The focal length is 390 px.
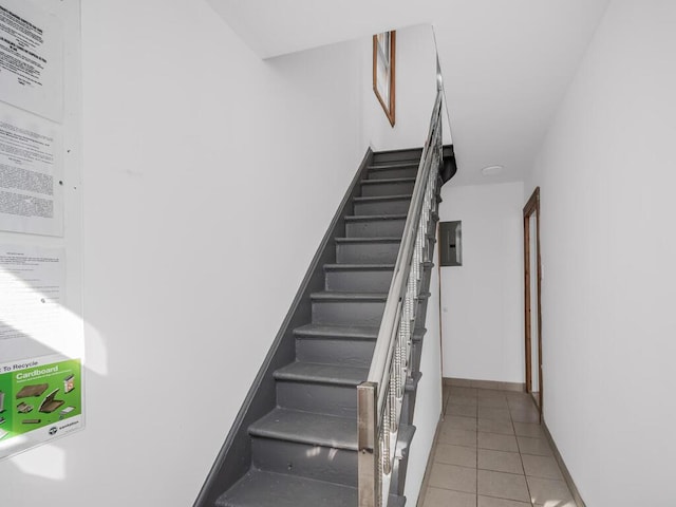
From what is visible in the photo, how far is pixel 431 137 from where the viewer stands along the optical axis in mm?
3008

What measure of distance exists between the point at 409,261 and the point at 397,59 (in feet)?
15.8

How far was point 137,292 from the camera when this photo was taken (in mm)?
1442

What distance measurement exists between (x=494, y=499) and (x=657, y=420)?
71.3 inches

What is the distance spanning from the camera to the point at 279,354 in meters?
2.41

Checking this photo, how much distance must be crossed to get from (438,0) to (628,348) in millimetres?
1723

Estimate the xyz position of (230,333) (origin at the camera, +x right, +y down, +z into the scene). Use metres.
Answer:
(-0.55, 0.41, 2.00)

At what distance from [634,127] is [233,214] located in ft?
6.02

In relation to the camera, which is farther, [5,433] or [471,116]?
[471,116]

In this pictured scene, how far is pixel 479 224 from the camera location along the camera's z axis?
17.7 feet

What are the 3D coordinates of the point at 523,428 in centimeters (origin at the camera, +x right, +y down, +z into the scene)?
(188, 177, 395)

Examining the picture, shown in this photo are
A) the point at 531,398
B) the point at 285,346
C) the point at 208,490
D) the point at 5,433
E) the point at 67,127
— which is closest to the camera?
the point at 5,433

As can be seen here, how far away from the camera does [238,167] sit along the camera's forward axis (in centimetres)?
209

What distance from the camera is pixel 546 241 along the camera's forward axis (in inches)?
138

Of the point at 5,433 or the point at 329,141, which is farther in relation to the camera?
the point at 329,141

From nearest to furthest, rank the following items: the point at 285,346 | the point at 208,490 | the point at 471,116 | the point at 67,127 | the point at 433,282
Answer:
the point at 67,127, the point at 208,490, the point at 285,346, the point at 471,116, the point at 433,282

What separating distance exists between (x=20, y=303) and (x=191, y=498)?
45.6 inches

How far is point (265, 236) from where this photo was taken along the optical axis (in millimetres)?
2365

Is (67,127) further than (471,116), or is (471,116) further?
(471,116)

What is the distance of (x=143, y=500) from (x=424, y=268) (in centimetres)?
201

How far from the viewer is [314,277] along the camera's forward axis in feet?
9.73

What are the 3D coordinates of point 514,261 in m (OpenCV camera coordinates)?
(2.37, 0.11, 5.22)

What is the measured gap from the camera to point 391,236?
345cm
